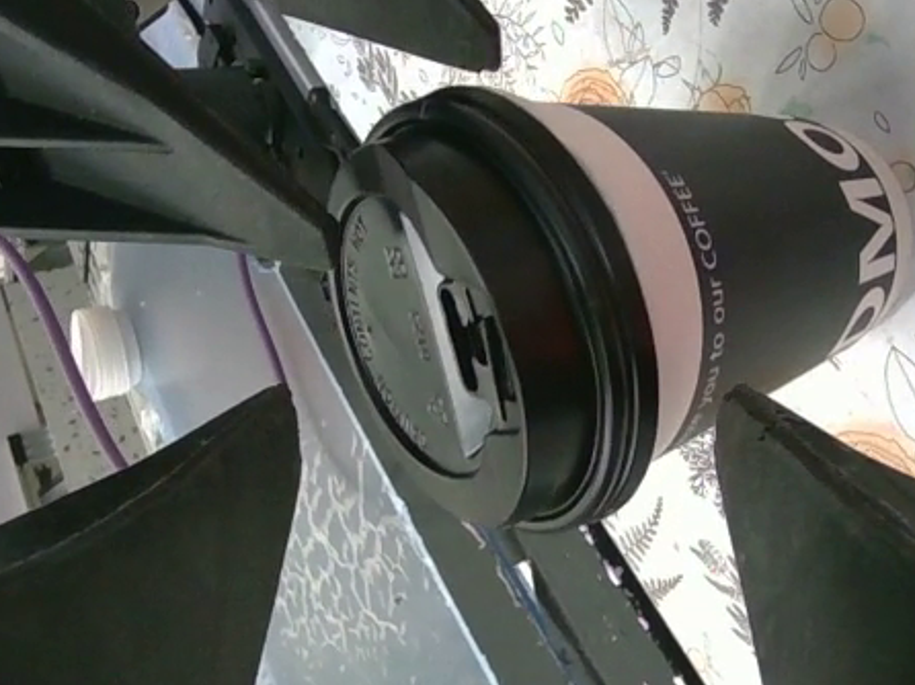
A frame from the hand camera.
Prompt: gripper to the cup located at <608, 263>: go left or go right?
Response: Right.

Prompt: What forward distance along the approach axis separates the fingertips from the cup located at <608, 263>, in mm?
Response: ~15 mm.

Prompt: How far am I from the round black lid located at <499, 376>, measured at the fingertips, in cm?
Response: ~0.4 cm.

